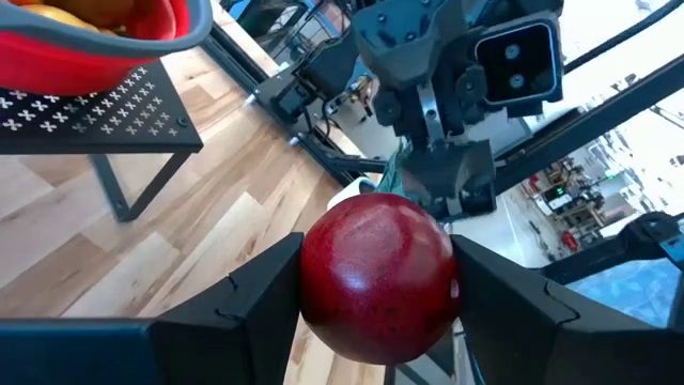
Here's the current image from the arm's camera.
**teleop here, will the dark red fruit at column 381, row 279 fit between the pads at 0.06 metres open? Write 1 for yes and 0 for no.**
1

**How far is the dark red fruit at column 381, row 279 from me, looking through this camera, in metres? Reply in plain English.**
Roughly 0.083 metres from the viewpoint.

